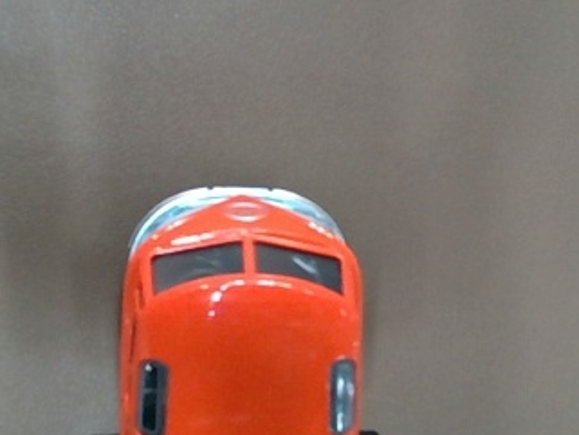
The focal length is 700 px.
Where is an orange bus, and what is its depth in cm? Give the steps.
Location: (242, 278)
Edges: (121, 408), (358, 408)
Size in pixels = 358 - 121 = 237 px
Physical size: about 4.5 cm
Distance = focal length * physical size / size in pixels = 700 * 4.5 / 237 = 13.3 cm
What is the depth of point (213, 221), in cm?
13.7
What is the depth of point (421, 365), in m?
0.185
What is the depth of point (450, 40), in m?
0.176
